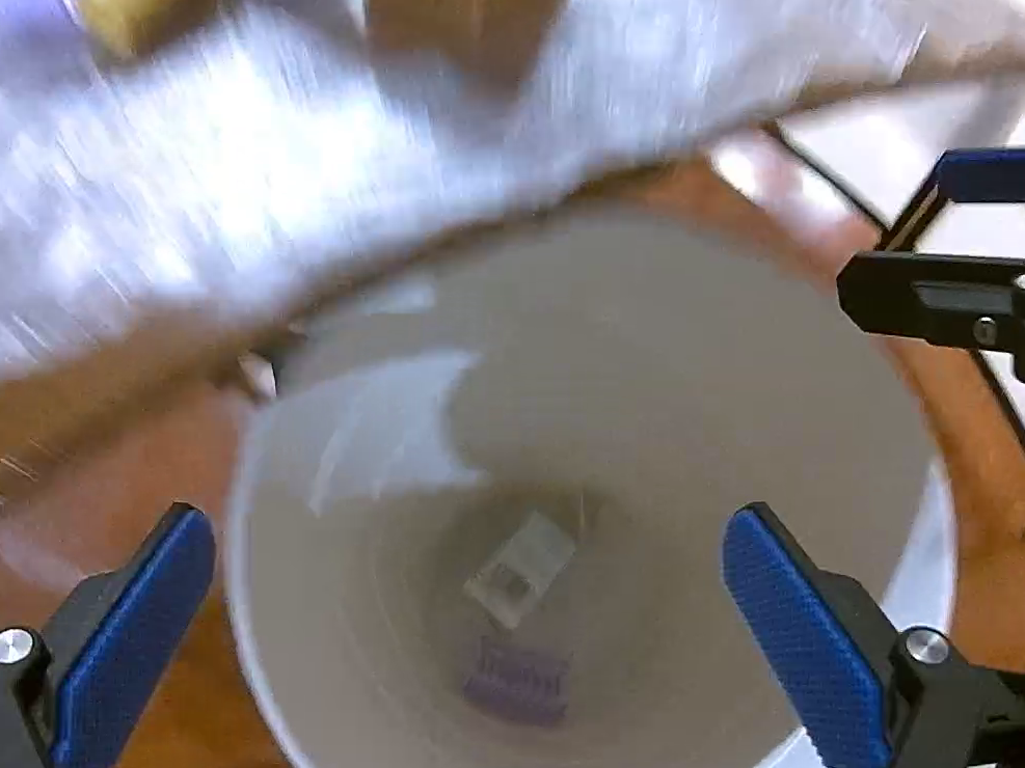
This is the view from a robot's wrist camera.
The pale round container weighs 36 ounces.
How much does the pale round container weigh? The pale round container weighs 36 ounces.
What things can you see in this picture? I can see a pale round container with a small whitish block and a purple object inside it, two blue-padded gripper fingers, some black hardware, a blurry shiny silvery surface and an orange-brown surface.
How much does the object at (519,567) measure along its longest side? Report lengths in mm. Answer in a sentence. A ruler laid along the object at (519,567) would read about 75 mm.
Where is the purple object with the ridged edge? It is lying inside the pale round container, near the bottom.
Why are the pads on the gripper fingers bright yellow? The pads on the gripper fingers are actually blue, not yellow.
